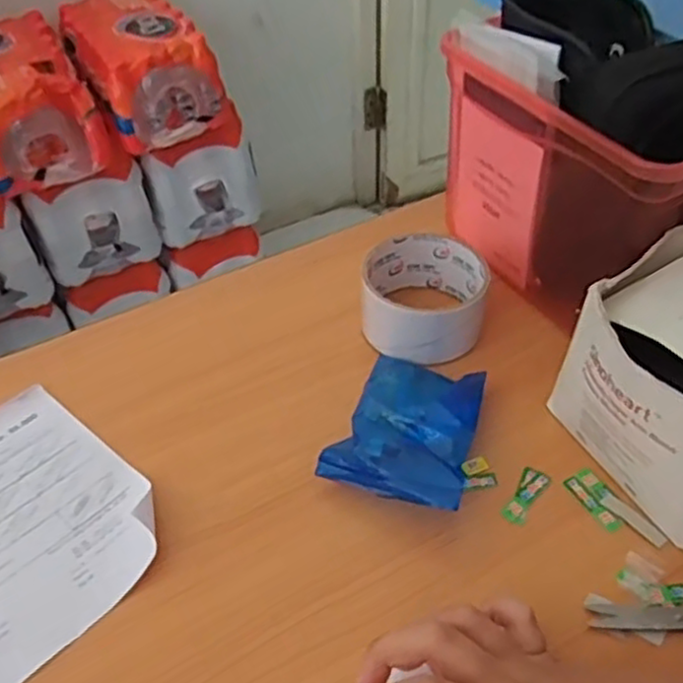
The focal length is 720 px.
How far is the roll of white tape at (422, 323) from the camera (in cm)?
47.4
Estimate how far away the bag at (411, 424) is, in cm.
42.1
